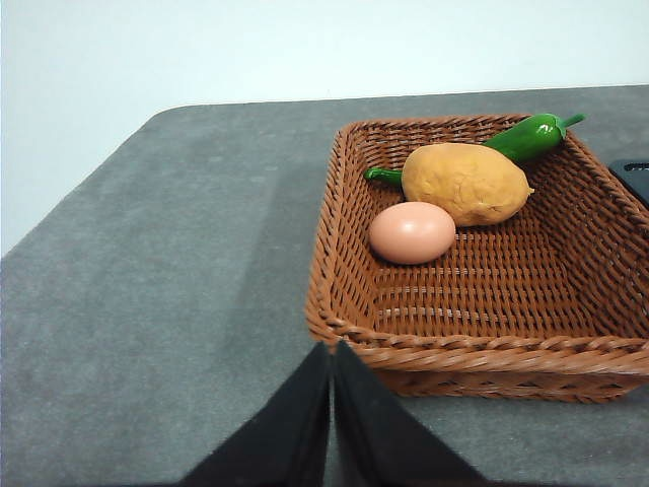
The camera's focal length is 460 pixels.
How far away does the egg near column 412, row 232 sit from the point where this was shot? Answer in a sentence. The egg near column 412, row 232 has a depth from the camera of 0.301 m.
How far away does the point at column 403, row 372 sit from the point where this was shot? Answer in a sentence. The point at column 403, row 372 has a depth from the camera of 0.214 m.
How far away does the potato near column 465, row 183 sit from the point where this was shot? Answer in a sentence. The potato near column 465, row 183 has a depth from the camera of 0.325 m.
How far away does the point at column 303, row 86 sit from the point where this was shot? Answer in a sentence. The point at column 303, row 86 has a depth from the camera of 0.686 m.
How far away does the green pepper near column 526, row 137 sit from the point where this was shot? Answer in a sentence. The green pepper near column 526, row 137 has a depth from the camera of 0.367 m.
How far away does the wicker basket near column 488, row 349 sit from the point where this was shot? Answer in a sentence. The wicker basket near column 488, row 349 has a depth from the camera of 0.193 m.
